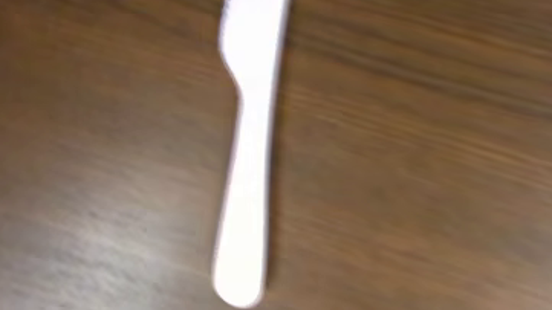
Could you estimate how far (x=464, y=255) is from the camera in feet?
0.613

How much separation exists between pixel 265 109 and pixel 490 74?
0.083 m

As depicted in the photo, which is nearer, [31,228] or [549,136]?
[549,136]

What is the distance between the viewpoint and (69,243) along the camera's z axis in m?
0.245

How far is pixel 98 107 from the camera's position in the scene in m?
0.218

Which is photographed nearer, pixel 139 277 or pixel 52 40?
pixel 52 40

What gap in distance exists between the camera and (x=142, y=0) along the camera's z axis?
0.199m

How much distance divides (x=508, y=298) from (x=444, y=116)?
0.261 ft

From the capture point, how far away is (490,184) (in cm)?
17.6

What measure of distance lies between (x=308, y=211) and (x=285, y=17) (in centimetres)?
7.5

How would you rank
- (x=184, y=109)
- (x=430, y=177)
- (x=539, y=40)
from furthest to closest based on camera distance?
(x=184, y=109)
(x=430, y=177)
(x=539, y=40)

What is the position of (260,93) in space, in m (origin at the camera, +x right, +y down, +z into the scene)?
(-0.005, -0.023, 0.192)

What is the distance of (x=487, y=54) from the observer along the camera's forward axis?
165 mm

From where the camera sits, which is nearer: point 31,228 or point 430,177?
point 430,177

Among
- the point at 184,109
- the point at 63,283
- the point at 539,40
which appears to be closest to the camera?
the point at 539,40

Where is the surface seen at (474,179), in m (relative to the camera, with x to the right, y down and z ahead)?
(0.074, 0.009, 0.177)

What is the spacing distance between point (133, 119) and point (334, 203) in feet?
0.293

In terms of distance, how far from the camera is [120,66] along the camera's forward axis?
210 millimetres

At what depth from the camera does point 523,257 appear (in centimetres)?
18.0

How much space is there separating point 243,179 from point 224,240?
0.030m

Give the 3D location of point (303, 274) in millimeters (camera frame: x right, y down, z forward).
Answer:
(12, 51, 211)

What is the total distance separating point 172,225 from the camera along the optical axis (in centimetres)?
22.5

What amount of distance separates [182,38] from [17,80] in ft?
0.260
